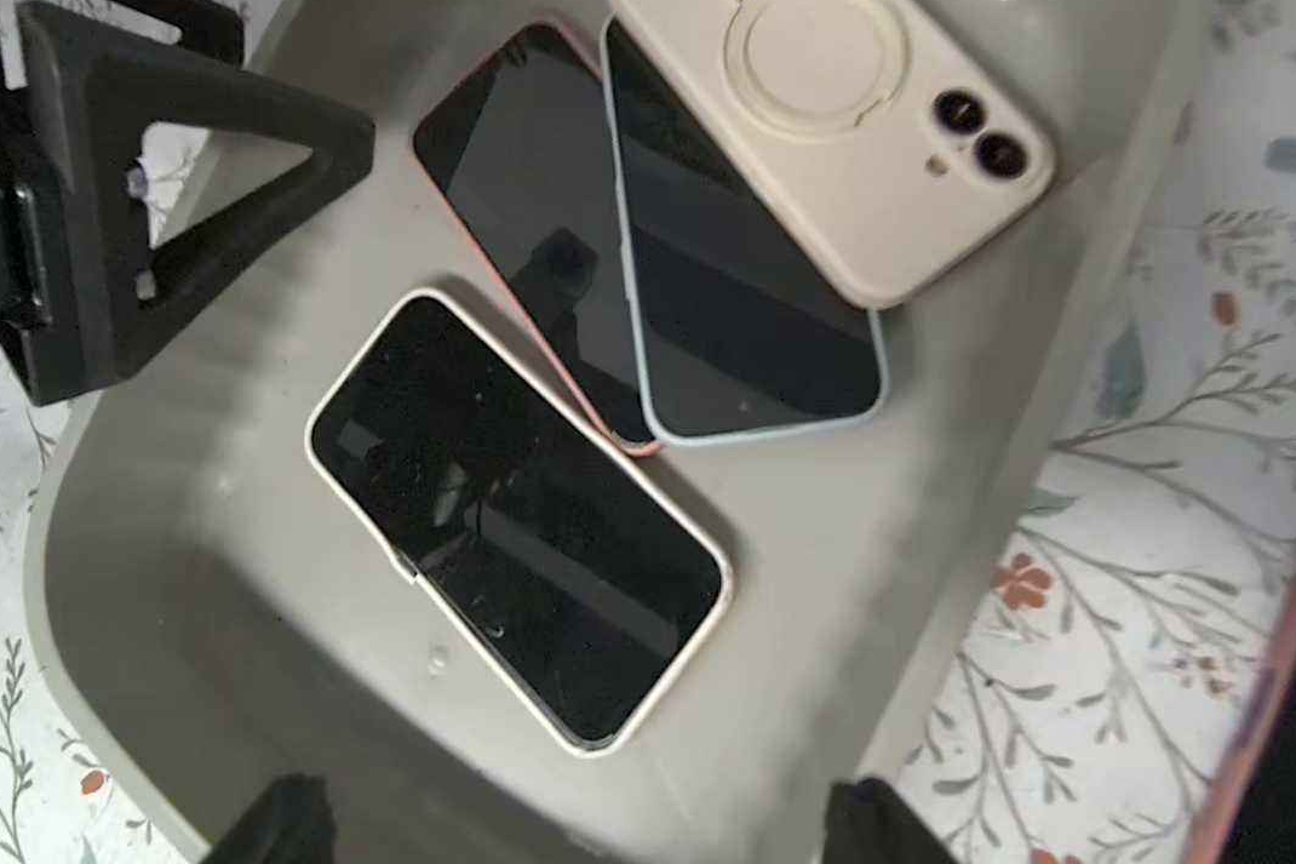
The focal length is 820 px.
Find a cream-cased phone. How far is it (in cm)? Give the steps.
Location: (892, 154)
Edge pixels: (726, 154), (912, 2)
Size in pixels = sqrt((912 - 726)**2 + (154 - 2)**2) = 240 px
Physical size ~ 7.7 cm
Distance from the camera = focal length * physical size / size in pixels = 820 * 7.7 / 240 = 26.3 cm
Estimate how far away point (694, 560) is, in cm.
25.2
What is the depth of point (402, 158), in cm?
32.3
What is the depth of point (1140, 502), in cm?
23.7
